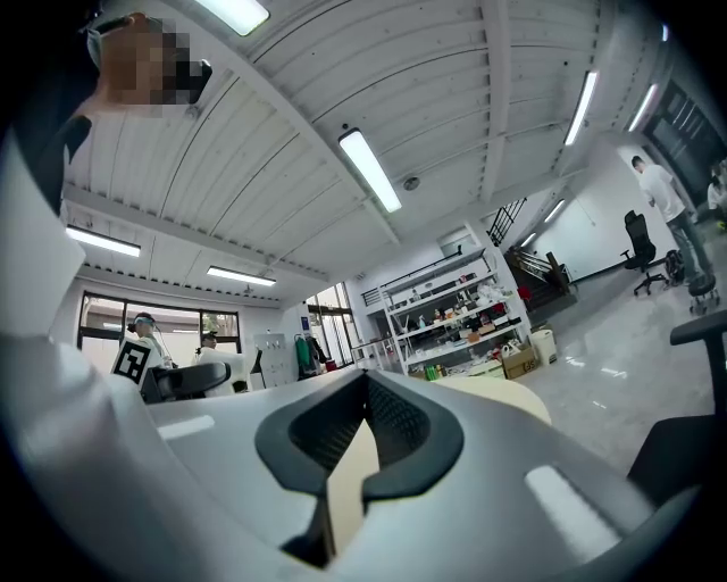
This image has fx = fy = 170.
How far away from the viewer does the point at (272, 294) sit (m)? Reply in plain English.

Somewhere near 3.99m.

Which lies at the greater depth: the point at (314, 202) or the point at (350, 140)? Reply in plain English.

The point at (314, 202) is more distant.

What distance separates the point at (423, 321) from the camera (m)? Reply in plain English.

Around 2.53m.

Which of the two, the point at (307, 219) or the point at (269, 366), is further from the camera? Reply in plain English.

The point at (269, 366) lies farther out.

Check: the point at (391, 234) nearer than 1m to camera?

no

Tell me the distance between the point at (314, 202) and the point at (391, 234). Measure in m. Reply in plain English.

approx 1.38m

